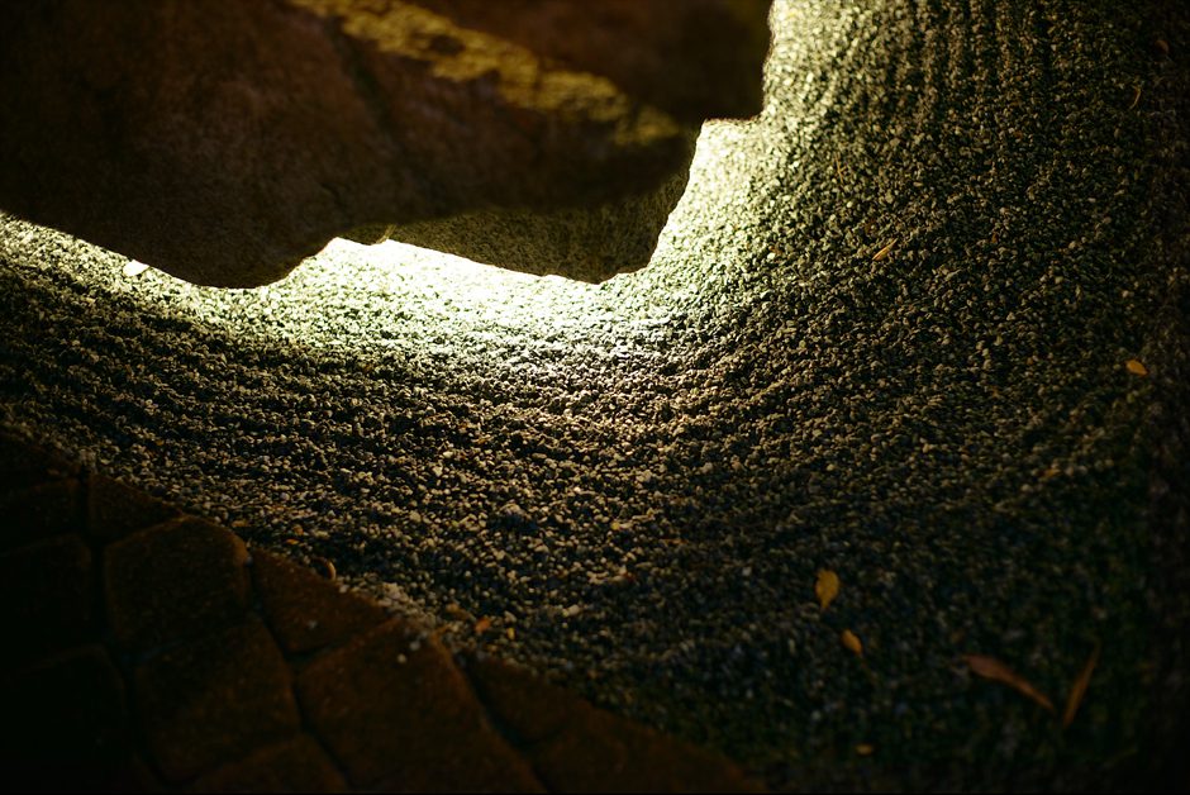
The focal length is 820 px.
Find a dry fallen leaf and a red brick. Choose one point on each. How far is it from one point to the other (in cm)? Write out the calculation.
Dry fallen leaf: at (1005, 677), depth ≈ 49.6 cm
Red brick: at (214, 700), depth ≈ 51.4 cm
Gap across the image ≈ 48.5 cm
Depth gap = 51.4 - 49.6 = 1.8 cm
Total distance = sqrt(gap across the image^2 + depth gap^2) = sqrt(48.5^2 + 1.8^2) = 48.5 cm
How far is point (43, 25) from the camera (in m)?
0.581
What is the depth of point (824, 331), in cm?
71.1
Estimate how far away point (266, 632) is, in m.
0.544
